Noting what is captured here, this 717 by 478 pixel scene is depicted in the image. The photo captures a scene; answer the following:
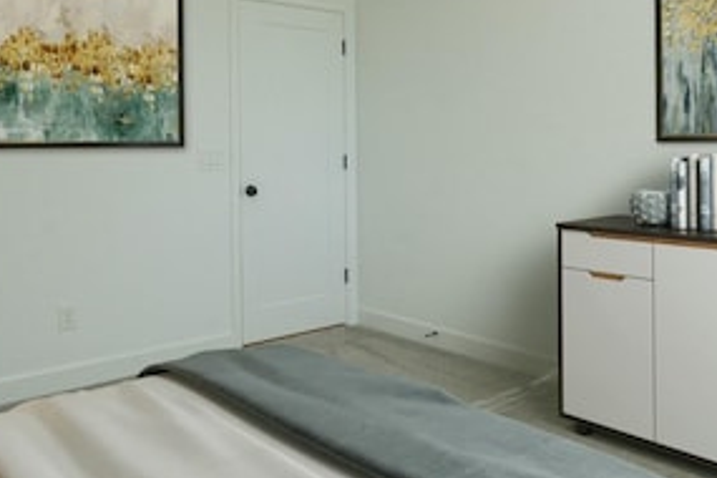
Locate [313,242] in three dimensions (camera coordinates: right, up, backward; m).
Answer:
(-0.27, 0.00, -4.65)

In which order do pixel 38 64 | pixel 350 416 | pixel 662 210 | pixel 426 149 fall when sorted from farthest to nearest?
1. pixel 426 149
2. pixel 38 64
3. pixel 662 210
4. pixel 350 416

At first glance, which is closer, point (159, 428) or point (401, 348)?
point (159, 428)

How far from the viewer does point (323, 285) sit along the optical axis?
4726 millimetres

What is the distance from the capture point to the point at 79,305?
3.79 metres

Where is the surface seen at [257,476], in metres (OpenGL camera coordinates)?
(-0.18, -0.43, -1.43)

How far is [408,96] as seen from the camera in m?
4.38

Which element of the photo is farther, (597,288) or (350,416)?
(597,288)

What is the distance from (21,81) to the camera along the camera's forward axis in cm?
349

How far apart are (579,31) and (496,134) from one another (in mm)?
737

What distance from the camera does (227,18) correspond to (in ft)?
13.4

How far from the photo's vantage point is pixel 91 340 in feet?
12.6

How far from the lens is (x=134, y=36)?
3773 mm

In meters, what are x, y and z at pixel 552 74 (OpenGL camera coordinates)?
(1.00, 0.85, -3.54)

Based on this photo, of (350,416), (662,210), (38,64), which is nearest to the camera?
(350,416)

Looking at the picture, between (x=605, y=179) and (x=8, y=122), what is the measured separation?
2850 mm

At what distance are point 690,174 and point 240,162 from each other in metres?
2.50

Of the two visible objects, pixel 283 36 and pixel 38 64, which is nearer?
pixel 38 64

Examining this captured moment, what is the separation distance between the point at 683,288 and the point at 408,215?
82.4 inches

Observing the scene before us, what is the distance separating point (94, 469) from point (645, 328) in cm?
204

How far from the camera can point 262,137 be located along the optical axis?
435 centimetres

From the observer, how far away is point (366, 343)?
444cm

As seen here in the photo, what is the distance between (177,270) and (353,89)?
1.63 metres
